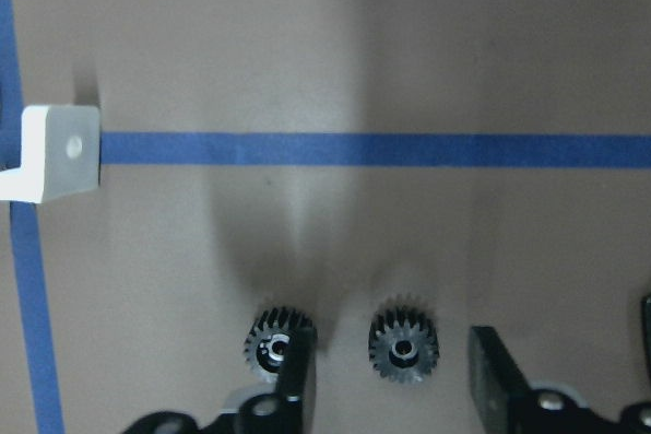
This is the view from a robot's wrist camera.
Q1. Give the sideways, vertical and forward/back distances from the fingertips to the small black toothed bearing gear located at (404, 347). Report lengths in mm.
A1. 4 mm right, 4 mm up and 2 mm back

